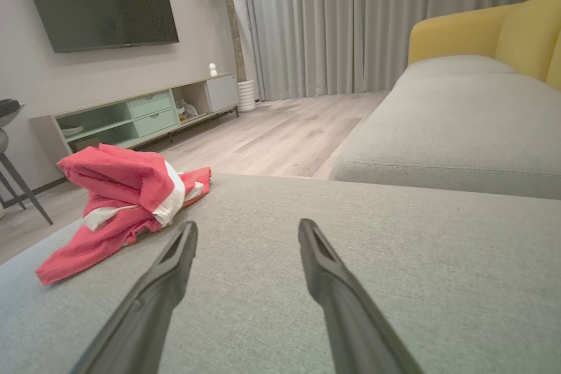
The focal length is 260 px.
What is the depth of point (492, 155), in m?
0.432
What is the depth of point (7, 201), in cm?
171.1
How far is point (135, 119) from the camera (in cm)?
204.6
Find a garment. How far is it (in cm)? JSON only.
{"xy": [134, 185], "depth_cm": 34.5}
